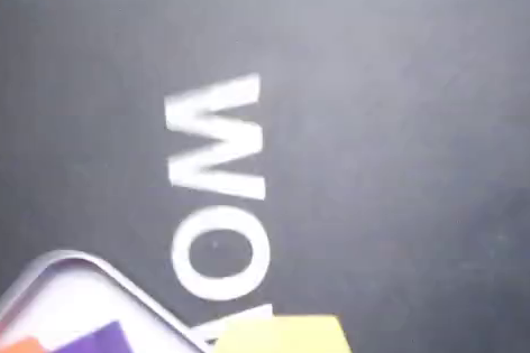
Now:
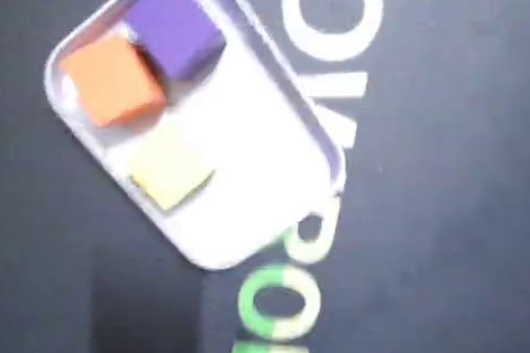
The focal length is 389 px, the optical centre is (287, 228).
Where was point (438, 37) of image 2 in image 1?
[328, 251]
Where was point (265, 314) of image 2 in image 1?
out of view
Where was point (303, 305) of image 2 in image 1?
out of view
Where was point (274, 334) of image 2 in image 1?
out of view
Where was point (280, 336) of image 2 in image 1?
out of view
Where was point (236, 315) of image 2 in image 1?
out of view
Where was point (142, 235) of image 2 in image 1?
out of view
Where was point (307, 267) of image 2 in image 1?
out of view
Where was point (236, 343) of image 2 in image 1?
out of view
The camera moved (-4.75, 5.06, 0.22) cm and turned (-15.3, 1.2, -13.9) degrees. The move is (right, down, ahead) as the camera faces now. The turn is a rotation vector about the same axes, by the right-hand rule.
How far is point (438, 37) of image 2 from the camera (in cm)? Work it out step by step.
In image 1: (328, 251)
Lens distortion: small
Without the rotation = (328, 251) rotated by (15.3, -1.2, 13.9) degrees = (326, 155)
Shift in y = 155 - 37 = 118 px
Pixels from centre = 155 - 228 = -73 px
Depth = (focal length × move down - pixels from centre × move ahead) / shift = (389 × 5.06 - (-73) × 0.22) / 118 = (1968.34 - (-16.06)) / 118 = 1984.4 / 118 = 16.8 cm
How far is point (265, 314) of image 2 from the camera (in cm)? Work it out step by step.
In image 1: out of view, so can't triangulate
Depth ≈ 20.1 cm
